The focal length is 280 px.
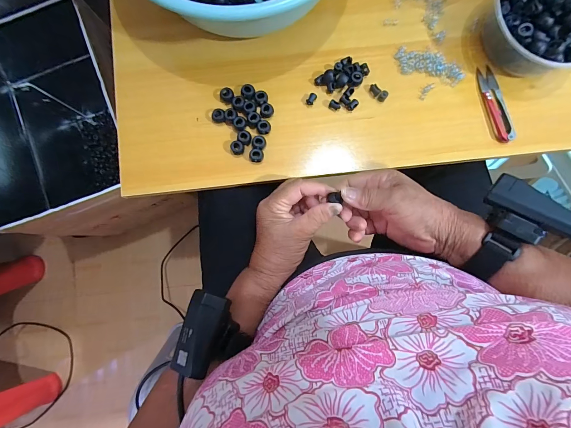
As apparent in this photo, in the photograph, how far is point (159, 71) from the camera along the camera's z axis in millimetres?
367

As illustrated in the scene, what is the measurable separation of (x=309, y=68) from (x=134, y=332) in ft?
2.84

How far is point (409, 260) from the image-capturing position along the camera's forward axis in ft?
0.89

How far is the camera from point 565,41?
31.0cm

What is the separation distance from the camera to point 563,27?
1.012 feet

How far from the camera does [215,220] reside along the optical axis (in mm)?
386

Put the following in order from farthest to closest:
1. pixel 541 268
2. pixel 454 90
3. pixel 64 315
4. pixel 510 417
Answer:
pixel 64 315, pixel 454 90, pixel 541 268, pixel 510 417

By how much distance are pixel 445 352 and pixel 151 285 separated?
2.809 feet

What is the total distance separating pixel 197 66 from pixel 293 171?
0.19 metres

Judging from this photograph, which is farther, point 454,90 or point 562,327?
point 454,90

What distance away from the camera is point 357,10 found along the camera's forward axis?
1.229 feet

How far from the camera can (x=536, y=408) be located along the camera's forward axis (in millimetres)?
122

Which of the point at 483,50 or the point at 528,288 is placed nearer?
the point at 528,288

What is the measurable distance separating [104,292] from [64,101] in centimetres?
55.1

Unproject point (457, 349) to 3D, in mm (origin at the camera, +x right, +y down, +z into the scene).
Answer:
(96, 76, 158)

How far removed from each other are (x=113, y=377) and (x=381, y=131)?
97.6 cm

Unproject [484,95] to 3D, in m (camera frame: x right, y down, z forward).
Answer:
(0.253, -0.151, 0.360)

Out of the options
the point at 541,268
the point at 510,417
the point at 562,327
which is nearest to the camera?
the point at 510,417

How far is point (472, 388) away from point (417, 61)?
0.37 metres

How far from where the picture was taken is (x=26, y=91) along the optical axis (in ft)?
2.27

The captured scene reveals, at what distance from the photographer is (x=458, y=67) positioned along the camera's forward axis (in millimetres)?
358

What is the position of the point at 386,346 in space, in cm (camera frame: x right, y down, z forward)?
(5.9, 7.8, 16.7)
